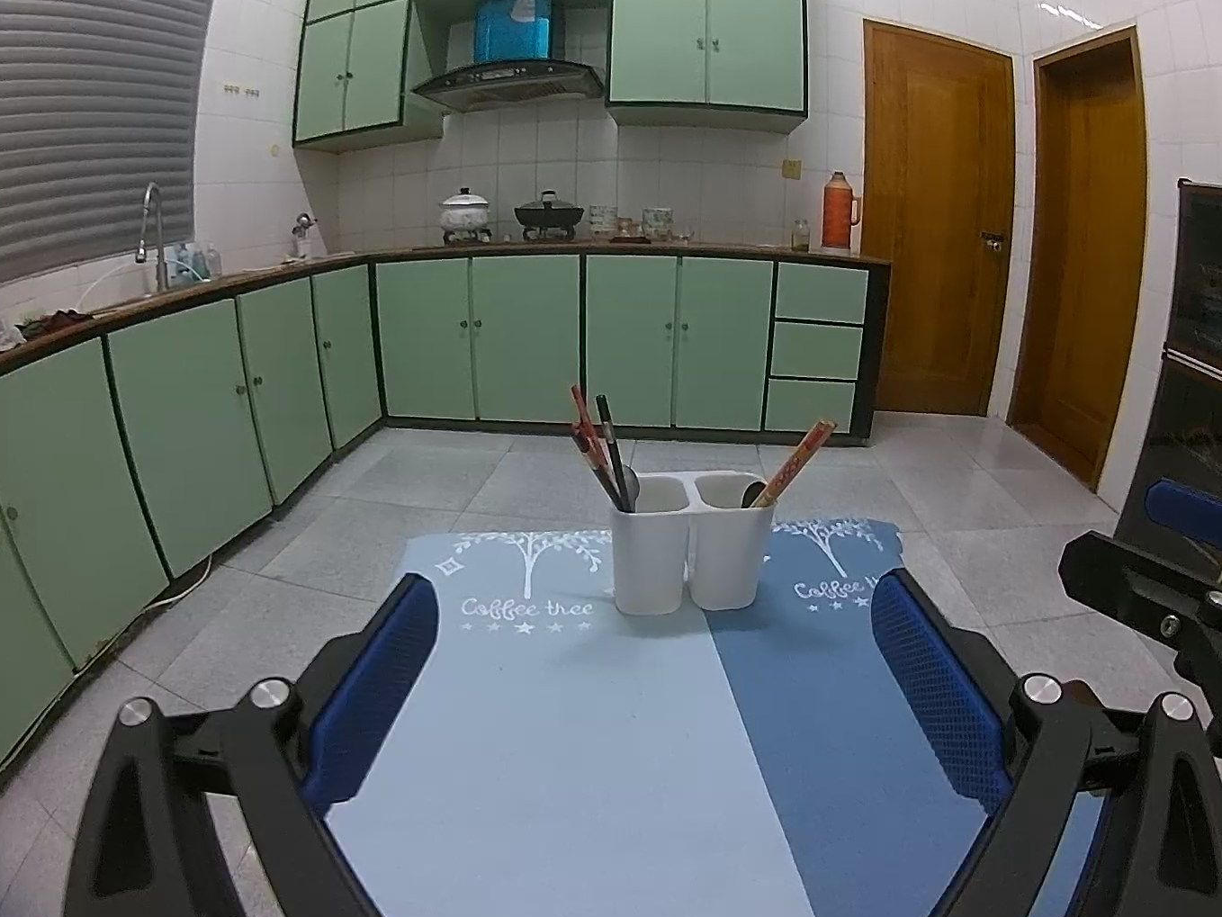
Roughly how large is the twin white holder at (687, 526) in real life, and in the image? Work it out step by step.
Actual size: about 14.2 cm
Edges: (612, 545), (765, 540)
Size in pixels = sqrt((765 - 612)^2 + (545 - 540)^2) = 153 px
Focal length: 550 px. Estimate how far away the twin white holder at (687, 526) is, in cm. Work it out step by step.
Depth = focal length * actual size / size in pixels = 550 * 14.2 / 153 = 51.0 cm
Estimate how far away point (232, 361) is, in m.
1.275
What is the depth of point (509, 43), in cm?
195.7
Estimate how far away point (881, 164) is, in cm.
232.4
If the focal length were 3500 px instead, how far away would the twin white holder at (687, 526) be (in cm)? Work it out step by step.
Depth = focal length * actual size / size in pixels = 3500 * 14.2 / 153 = 324.8 cm
